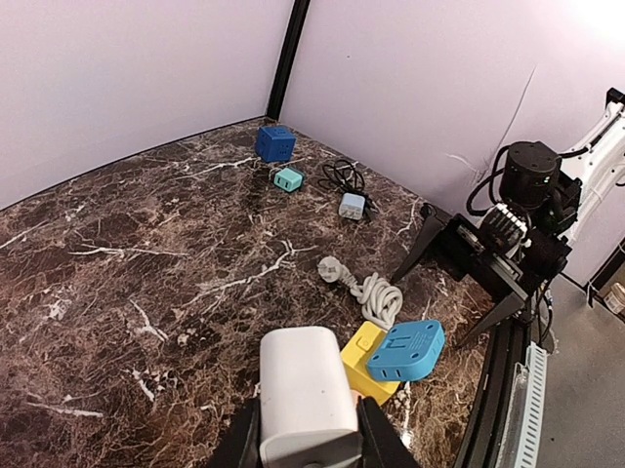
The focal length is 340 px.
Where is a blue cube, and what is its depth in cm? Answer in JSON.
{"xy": [274, 141], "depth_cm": 65.5}
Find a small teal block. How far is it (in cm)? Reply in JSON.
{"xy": [406, 356], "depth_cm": 23.7}
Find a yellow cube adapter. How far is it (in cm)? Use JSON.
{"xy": [369, 335], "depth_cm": 29.5}
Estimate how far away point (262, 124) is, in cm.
84.4
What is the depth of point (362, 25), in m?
0.717
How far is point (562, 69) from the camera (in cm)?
50.5
